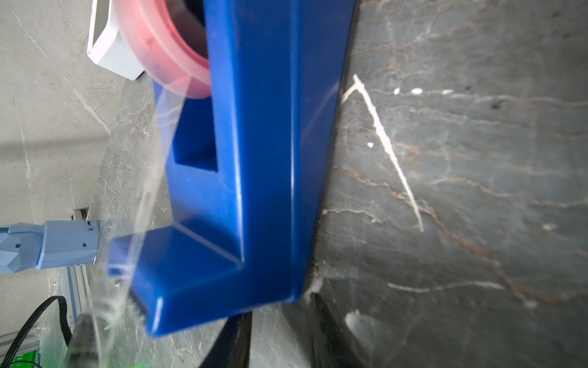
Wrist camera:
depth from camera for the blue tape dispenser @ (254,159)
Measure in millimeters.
69 millimeters

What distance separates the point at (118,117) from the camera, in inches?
11.8 inches

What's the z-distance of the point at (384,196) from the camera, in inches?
3.3 inches

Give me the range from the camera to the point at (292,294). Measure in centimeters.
9.1 centimeters

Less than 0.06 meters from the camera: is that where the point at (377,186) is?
no

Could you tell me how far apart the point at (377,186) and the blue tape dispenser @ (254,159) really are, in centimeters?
5.2 centimeters

